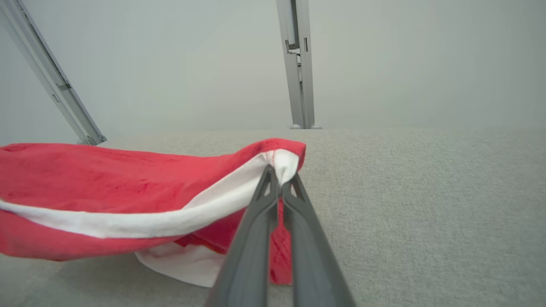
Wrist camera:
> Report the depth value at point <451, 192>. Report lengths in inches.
8.7 inches
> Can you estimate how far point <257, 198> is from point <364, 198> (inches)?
7.3 inches
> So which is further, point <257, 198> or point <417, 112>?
point <417, 112>
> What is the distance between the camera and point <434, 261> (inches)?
6.6 inches
